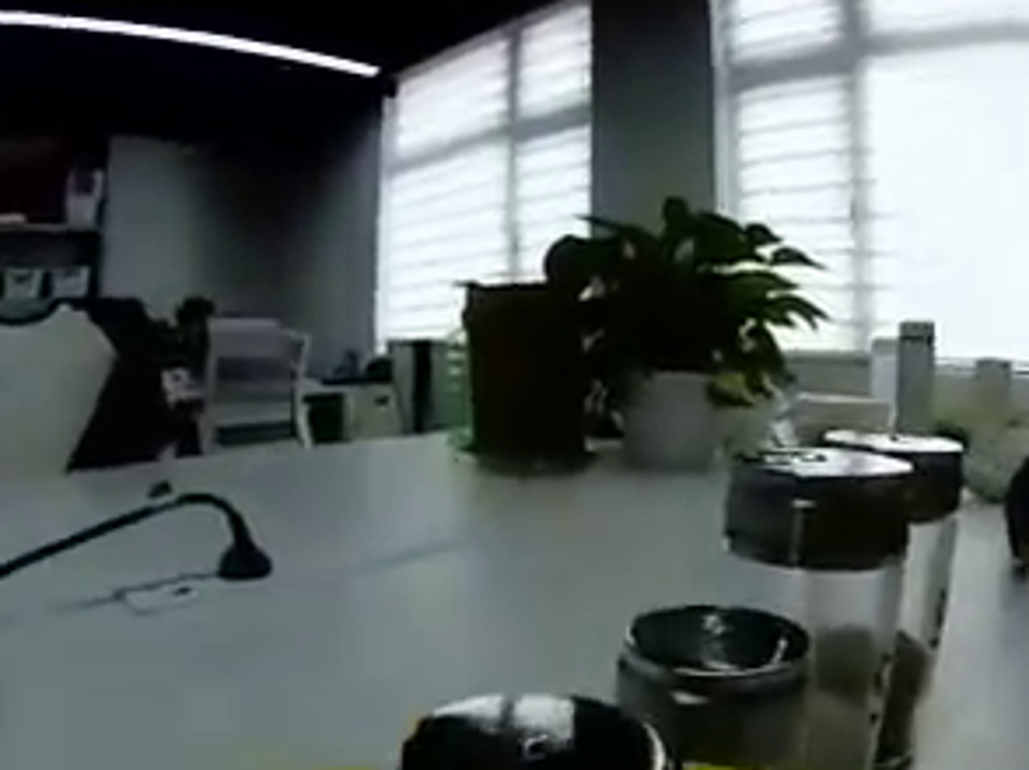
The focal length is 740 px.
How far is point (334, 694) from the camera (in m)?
0.311
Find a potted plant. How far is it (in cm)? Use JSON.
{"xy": [691, 302], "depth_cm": 95.2}
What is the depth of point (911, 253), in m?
2.212
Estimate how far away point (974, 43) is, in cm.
190.3
